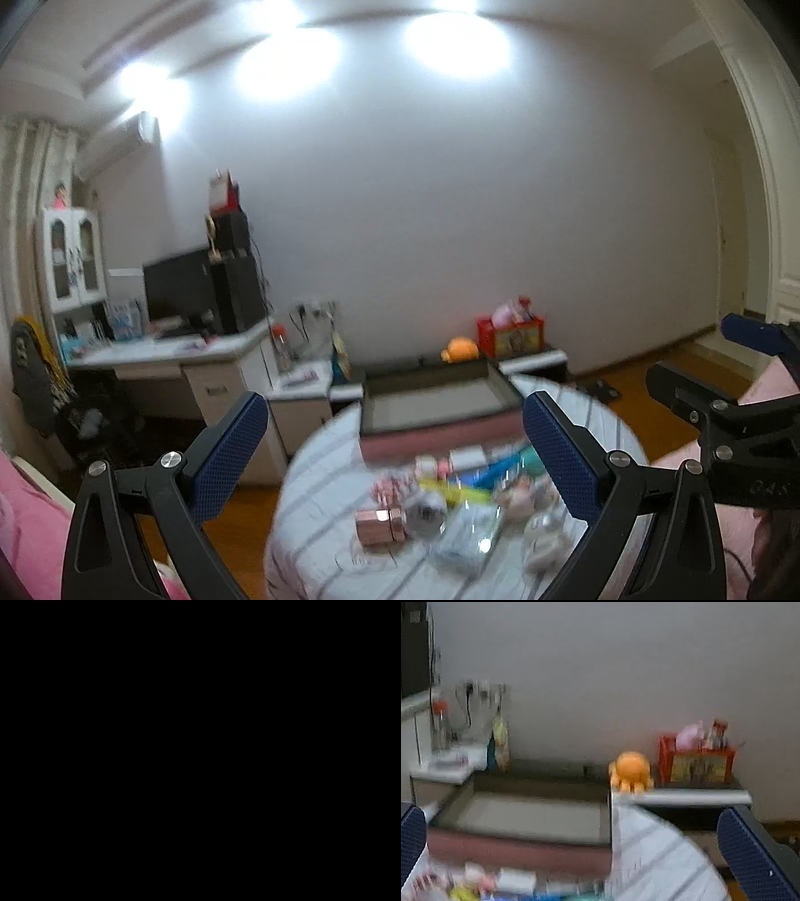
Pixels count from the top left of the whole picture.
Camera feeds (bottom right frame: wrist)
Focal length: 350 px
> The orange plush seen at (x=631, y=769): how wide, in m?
0.18
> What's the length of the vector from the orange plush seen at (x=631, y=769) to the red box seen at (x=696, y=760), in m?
0.30
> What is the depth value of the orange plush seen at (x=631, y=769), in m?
1.38
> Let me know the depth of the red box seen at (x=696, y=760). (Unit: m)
1.43
